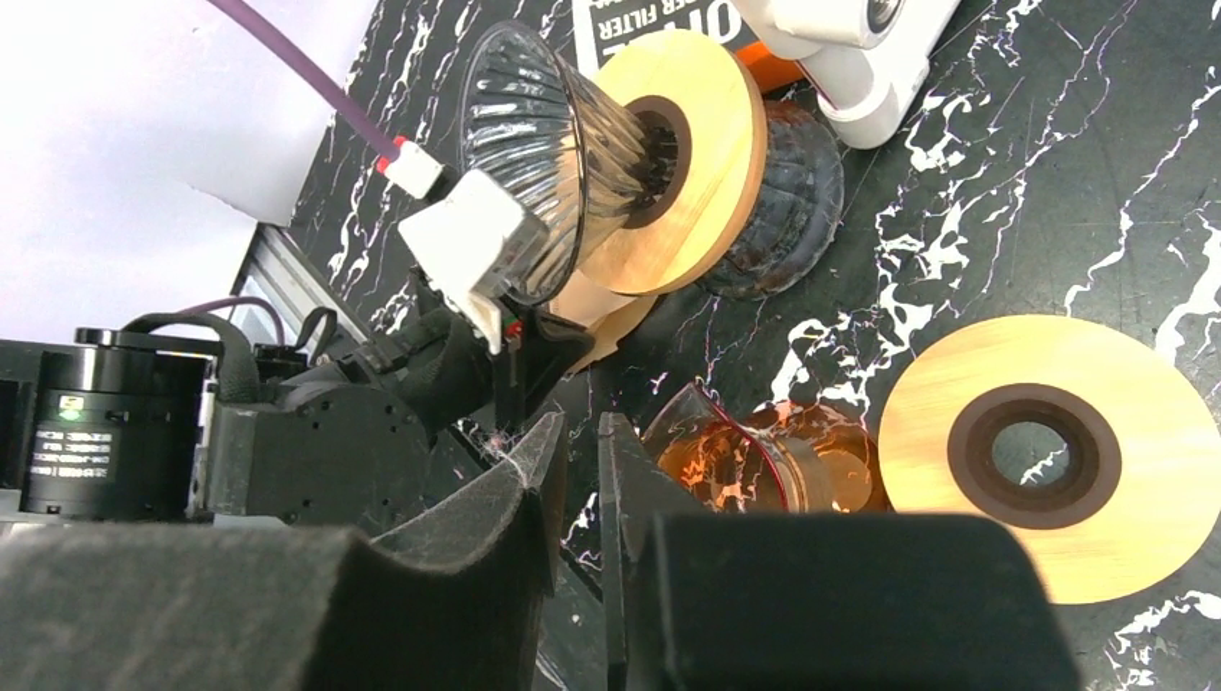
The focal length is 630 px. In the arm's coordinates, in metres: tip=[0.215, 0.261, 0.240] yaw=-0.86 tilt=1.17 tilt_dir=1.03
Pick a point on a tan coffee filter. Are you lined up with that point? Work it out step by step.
Tan coffee filter: pixel (598, 308)
Going straight down, the gripper lands at: (770, 441)
Gap right in the image ~ -0.137 m
Gap up in the image ~ 0.090 m
Image right, in the arm's axes = (cos(yaw), sin(yaw)) = (cos(-0.86), sin(-0.86)) = (0.652, -0.758)
Image up, in the arm's axes = (-sin(yaw), cos(yaw)) = (0.758, 0.652)
Move = gap right * image right + gap up * image up = -0.137 * (0.652, -0.758) + 0.090 * (0.758, 0.652) = (-0.021, 0.163) m
Target = tip + move = (0.215, 0.261) + (-0.021, 0.163) = (0.194, 0.424) m
Length of the move = sqrt((-0.021)**2 + 0.163**2) = 0.164 m
Lined up (within 0.02 m)? 0.164 >= 0.02, so no
